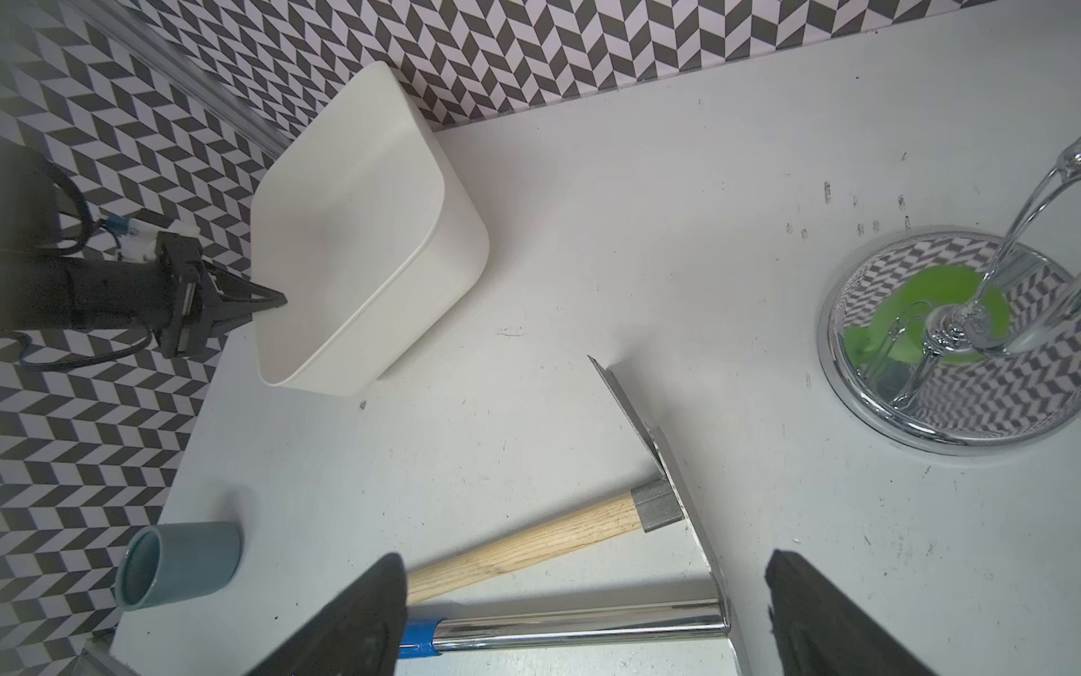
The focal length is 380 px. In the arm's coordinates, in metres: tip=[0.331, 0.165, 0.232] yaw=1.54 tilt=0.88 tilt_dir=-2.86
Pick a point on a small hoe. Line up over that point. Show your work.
Small hoe: pixel (526, 542)
Where the gripper would land: (657, 522)
Offset right in the picture ≈ -0.106 m
Offset up in the picture ≈ -0.017 m
Picture right, in the arm's axes = (cos(yaw), sin(yaw)) = (cos(1.54), sin(1.54)) = (0.031, 1.000)
Picture up, in the arm's axes = (-sin(yaw), cos(yaw)) = (-1.000, 0.031)
Move = offset right · picture right + offset up · picture up = -0.106 · (0.031, 1.000) + (-0.017) · (-1.000, 0.031) = (0.014, -0.107) m
Target = tip + move = (0.331, 0.165) + (0.014, -0.107) = (0.345, 0.058) m
Distance to move = √(0.014² + (-0.107)²) = 0.108 m
Lined up before moving (within 0.02 m)? 0.108 ≥ 0.02, so no
